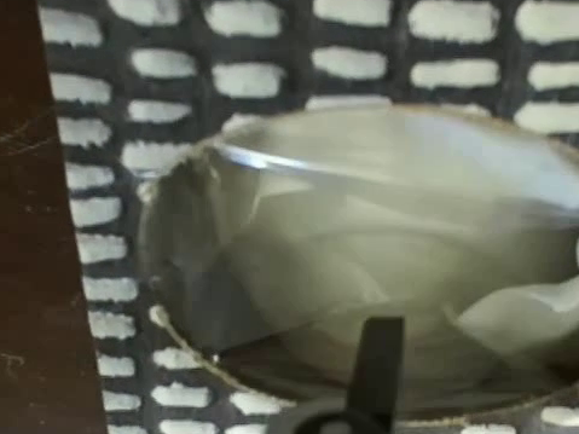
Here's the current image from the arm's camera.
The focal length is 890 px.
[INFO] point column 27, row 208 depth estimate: 18in
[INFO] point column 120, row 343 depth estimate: 7in
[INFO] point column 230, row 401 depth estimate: 7in
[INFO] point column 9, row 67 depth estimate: 17in
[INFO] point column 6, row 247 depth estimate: 19in
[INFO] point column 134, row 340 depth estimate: 7in
